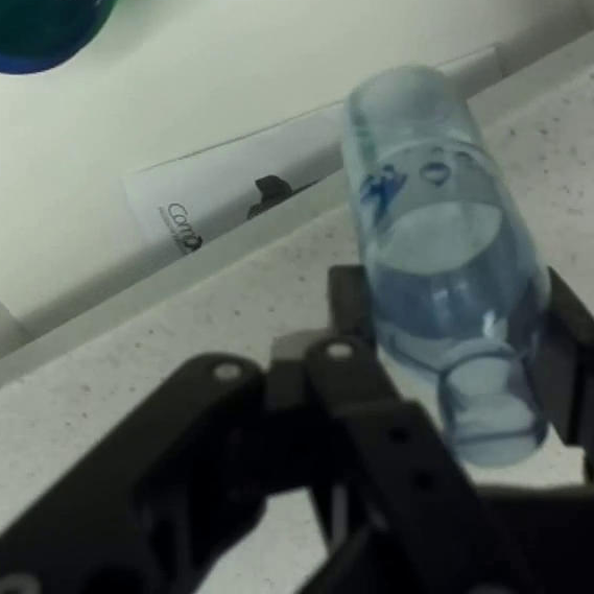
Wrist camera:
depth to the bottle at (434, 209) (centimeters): 15.7
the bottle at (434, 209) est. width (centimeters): 3.5
